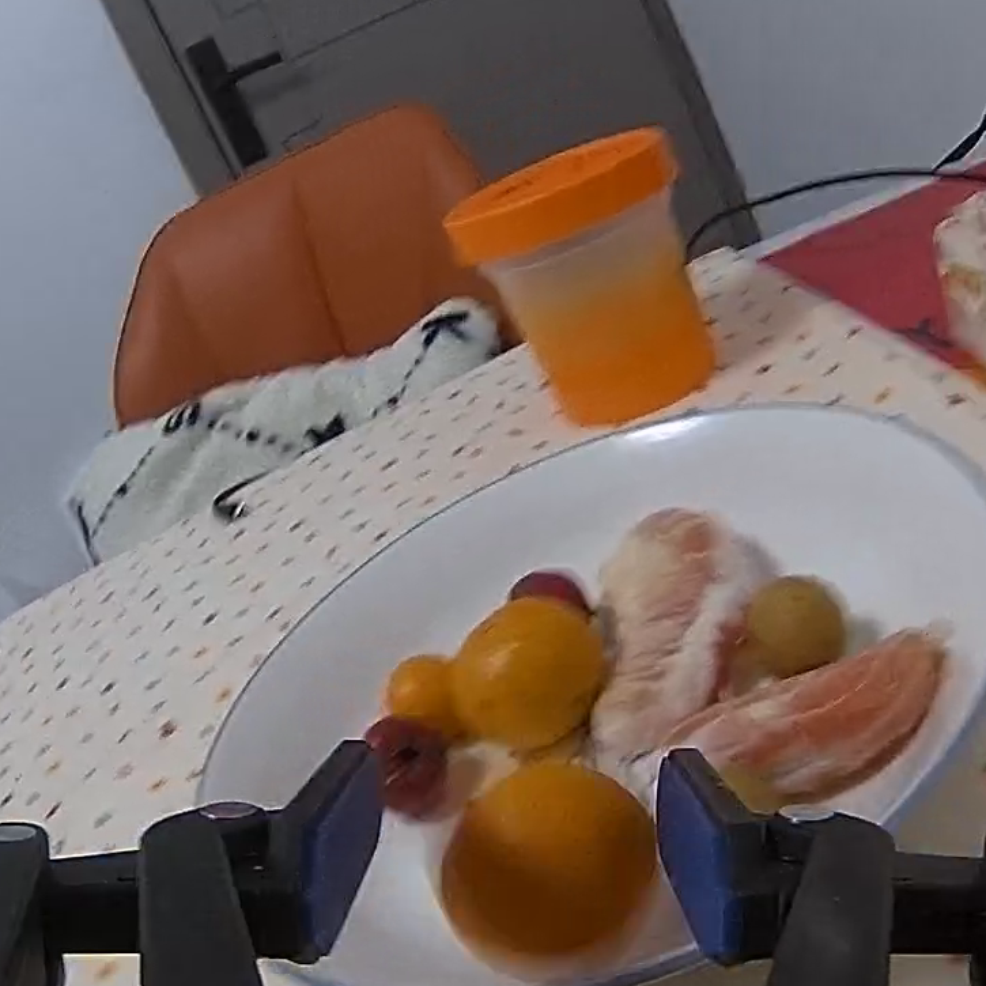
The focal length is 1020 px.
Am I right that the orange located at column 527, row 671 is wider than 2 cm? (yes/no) Yes.
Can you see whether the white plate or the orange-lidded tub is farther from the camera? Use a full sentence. Looking at the white plate and the orange-lidded tub, the one further back is the orange-lidded tub.
